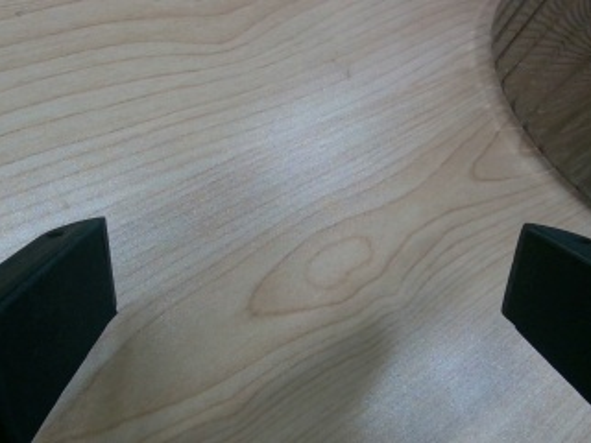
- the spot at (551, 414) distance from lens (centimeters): 12
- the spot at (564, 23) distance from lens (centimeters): 14
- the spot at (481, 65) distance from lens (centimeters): 18
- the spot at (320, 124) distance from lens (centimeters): 15
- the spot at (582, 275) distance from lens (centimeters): 7
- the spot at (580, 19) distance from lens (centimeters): 14
